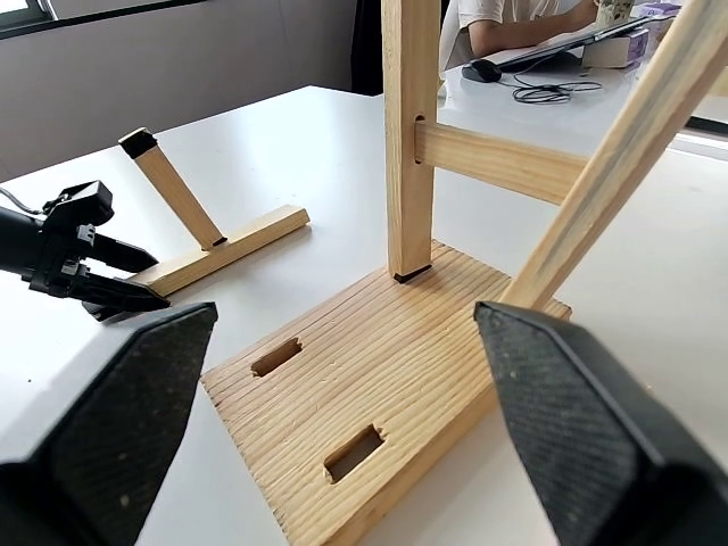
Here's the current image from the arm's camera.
Question: Give me the difference in range between pixel (338,334) and pixel (270,408), the first being farther. In inches, please. Reply in plain English.
Answer: Around 1.5 in deeper.

Question: distance camera pixel (463,321)
In inches, please. Reply in plain English.
Answer: It's roughly 9.7 in from the lens.

Question: I want to know how far pixel (113,410) is from the camera. In inches, please. Reply in plain English.
Answer: 2.4 in, roughly.

Question: Estimate the true distance between pixel (338,334) and pixel (463,321). In inches, please. Reply in plain English.
Answer: Around 3.6 in, point to point.

